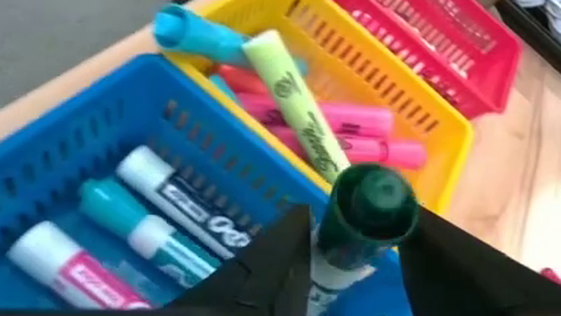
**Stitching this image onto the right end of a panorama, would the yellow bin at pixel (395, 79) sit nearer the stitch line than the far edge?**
no

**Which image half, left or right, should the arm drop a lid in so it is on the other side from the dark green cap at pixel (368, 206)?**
left

